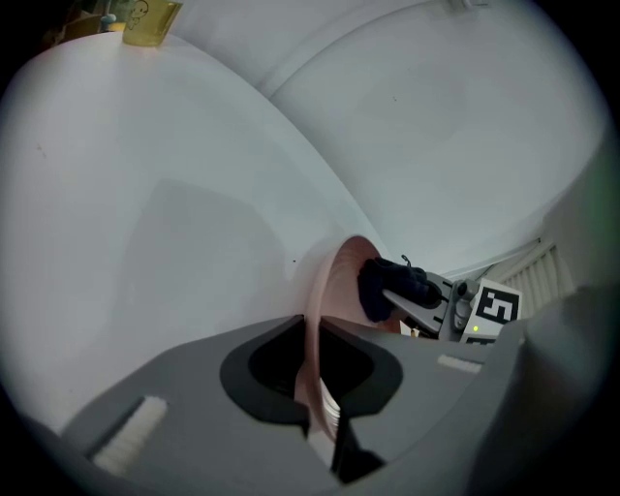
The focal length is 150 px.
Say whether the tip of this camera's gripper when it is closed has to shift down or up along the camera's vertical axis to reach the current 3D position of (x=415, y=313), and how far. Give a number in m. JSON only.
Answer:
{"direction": "down", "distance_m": 0.031}

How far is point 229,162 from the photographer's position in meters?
0.114

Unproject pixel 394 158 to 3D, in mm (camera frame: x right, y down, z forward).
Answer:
(242, -240, 331)

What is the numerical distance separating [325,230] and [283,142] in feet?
0.493

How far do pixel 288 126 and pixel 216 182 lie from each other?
0.719 feet

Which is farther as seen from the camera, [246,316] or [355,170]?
[355,170]

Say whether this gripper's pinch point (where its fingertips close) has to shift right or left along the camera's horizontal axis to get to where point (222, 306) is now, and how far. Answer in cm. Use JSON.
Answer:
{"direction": "left", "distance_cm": 6.1}

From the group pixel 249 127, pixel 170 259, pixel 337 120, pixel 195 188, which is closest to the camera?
pixel 170 259

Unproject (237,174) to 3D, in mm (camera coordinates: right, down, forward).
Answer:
(-63, -64, 118)

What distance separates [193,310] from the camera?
0.067 metres

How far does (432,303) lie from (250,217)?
9.42 inches

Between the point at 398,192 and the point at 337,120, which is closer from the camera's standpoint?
the point at 337,120

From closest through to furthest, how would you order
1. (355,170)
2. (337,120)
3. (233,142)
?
(233,142) < (337,120) < (355,170)

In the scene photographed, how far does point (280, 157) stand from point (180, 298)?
0.627 ft

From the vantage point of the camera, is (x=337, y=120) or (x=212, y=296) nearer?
(x=212, y=296)

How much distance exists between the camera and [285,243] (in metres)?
0.141

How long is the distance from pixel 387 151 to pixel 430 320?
1.285ft

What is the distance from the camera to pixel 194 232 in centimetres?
8.0

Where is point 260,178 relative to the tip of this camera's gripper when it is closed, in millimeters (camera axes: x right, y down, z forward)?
(-56, -122, 29)

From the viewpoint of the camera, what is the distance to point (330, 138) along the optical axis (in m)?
0.308

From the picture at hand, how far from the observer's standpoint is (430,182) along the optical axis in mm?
373

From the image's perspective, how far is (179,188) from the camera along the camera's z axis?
0.077 meters

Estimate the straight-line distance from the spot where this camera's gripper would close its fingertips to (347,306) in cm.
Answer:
6.9

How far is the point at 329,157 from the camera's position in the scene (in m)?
0.355

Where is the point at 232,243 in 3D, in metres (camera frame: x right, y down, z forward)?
(-0.053, -0.001, 0.100)

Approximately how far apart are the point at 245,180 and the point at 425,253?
38.70 inches

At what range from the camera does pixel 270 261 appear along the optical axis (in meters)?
0.122
